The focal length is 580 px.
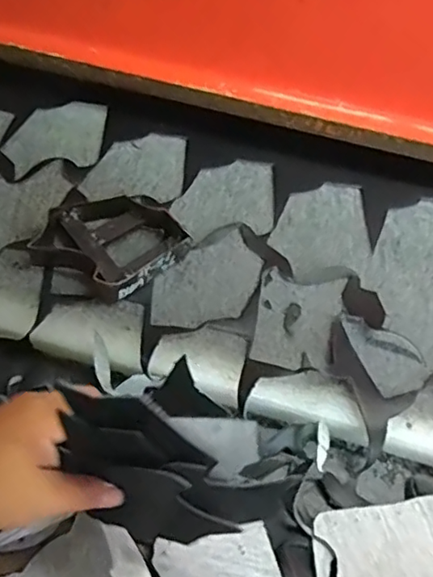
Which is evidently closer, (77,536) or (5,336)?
(77,536)

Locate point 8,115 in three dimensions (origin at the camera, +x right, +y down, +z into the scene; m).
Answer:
(-0.242, -0.200, 0.646)

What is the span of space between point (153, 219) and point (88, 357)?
0.161m

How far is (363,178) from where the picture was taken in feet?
2.265

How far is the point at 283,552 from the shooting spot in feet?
1.590

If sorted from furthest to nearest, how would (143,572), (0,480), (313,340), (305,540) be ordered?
(313,340) → (305,540) → (143,572) → (0,480)

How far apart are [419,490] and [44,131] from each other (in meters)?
0.530

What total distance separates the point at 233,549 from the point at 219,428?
183 millimetres

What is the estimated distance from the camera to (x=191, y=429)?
337 mm

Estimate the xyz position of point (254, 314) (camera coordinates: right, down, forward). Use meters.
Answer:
(0.034, 0.025, 0.568)

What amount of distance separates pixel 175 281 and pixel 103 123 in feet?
0.750

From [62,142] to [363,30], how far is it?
14.21 inches

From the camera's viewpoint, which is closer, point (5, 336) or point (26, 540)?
point (26, 540)

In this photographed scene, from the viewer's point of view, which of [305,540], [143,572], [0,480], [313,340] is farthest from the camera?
[313,340]

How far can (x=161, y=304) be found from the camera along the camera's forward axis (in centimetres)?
55.7

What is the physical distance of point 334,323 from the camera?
57.9 cm

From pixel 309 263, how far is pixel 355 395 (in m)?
0.146

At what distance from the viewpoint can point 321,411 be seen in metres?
0.529

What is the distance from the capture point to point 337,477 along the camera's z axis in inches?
21.00

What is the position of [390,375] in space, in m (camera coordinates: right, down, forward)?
(0.158, 0.081, 0.558)

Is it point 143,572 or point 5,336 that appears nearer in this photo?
point 143,572

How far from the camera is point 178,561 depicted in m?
0.451

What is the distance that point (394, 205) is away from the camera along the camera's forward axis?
675mm
